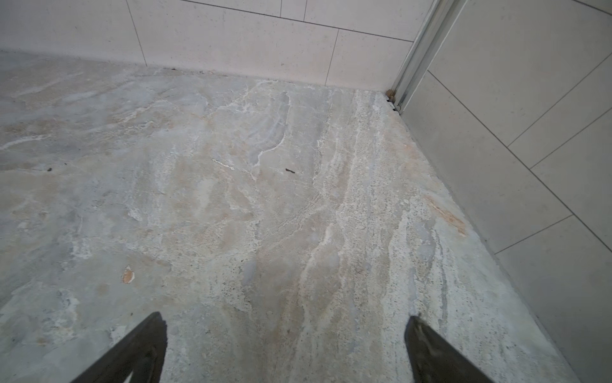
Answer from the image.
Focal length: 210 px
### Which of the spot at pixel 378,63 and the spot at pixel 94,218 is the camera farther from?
spot at pixel 378,63

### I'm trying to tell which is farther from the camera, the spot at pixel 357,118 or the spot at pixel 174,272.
spot at pixel 357,118

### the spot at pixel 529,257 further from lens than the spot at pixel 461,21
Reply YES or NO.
NO.

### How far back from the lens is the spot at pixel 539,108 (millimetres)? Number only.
233

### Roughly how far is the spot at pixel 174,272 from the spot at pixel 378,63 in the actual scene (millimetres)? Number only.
440

